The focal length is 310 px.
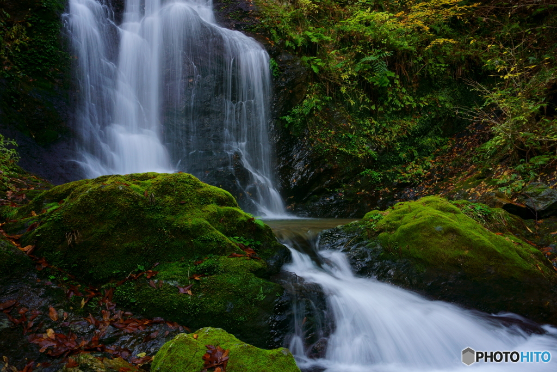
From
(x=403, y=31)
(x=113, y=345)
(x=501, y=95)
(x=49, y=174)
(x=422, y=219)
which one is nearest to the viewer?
(x=113, y=345)

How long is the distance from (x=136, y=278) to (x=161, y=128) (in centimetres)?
731

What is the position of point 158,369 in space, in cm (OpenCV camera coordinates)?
(-82, 125, 209)

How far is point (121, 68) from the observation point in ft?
32.8

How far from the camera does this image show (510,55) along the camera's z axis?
1038 cm

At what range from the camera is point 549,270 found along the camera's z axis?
484 cm

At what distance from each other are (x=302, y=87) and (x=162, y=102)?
4820 mm

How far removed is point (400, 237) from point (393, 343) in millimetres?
1797

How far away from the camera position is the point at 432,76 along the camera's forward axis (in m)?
12.2

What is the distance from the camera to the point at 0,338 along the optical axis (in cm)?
256

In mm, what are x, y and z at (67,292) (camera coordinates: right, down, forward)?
(-2153, 1080, 3115)

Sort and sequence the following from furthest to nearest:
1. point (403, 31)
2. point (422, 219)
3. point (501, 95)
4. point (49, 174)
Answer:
point (403, 31) > point (501, 95) > point (49, 174) > point (422, 219)

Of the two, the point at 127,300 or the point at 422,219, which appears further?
the point at 422,219

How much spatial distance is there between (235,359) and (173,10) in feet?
42.4

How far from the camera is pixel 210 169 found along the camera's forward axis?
959 cm

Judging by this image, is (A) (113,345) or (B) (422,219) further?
(B) (422,219)

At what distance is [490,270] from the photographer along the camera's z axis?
452cm

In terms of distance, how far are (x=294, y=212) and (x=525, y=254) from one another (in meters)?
6.04

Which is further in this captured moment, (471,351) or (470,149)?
(470,149)

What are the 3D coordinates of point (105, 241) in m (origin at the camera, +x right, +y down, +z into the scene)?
(-1.98, 0.63, 3.50)

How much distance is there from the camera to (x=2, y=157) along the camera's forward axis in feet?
18.7

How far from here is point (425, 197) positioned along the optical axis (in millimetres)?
6266

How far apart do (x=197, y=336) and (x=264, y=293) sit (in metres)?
1.23
